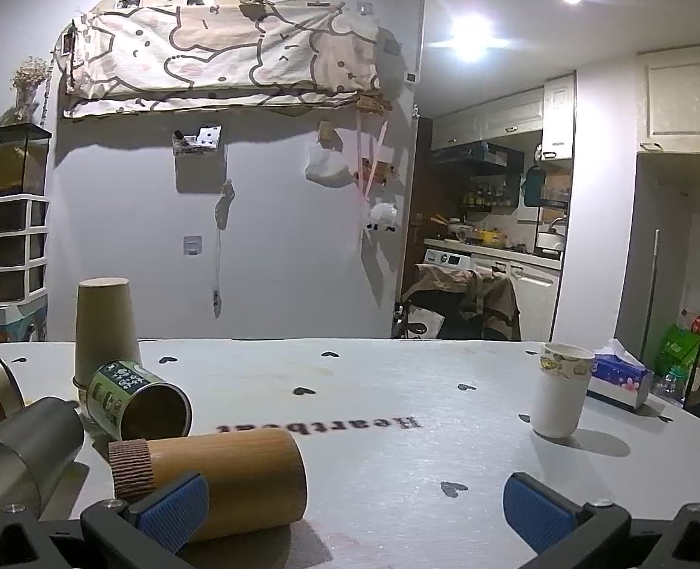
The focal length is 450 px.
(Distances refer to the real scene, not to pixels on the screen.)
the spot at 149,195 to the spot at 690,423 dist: 142 centimetres.
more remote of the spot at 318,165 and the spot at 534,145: The spot at 534,145.
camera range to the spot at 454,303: 154 centimetres.
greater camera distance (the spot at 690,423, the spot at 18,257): The spot at 18,257.
